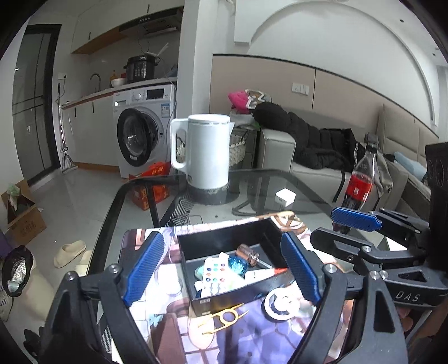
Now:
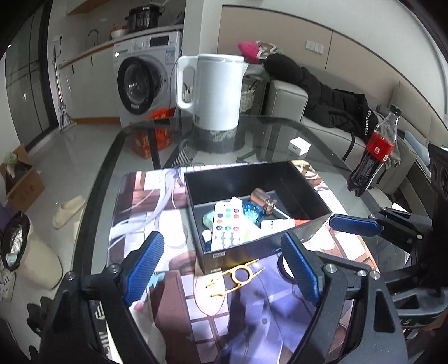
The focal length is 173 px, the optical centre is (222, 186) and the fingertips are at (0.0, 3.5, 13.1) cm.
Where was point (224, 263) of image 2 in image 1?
[212, 307]
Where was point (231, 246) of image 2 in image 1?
[217, 294]
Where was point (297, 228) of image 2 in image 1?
[276, 276]
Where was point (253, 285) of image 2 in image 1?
[239, 324]
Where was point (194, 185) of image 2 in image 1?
[186, 244]
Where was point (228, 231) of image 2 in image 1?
[216, 282]
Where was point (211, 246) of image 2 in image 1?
[201, 294]
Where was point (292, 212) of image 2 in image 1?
[274, 261]
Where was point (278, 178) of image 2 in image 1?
[261, 233]
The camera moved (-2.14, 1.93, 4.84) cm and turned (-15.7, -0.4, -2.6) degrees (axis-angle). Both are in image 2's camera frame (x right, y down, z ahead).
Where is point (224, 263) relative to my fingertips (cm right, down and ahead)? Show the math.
In image 1: (212, 307)
Lens distortion: too large to triangulate
Estimated depth ≈ 18.4 cm
Right of the camera ≈ 0.1 cm
Down from the camera ≈ 8.9 cm
From the fingertips = (right, down, depth) − fingertips = (0.1, 8.9, 18.4) − (0.0, 3.5, 13.1) = (0.1, 5.4, 5.3) cm
Between the fingers? no
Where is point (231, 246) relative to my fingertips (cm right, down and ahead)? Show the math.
In image 1: (217, 294)
Lens distortion: too large to triangulate
Estimated depth ≈ 15.6 cm
Right of the camera ≈ 0.8 cm
Down from the camera ≈ 5.7 cm
From the fingertips = (right, down, depth) − fingertips = (0.8, 5.7, 15.6) − (0.0, 3.5, 13.1) = (0.8, 2.2, 2.5) cm
Between the fingers? no
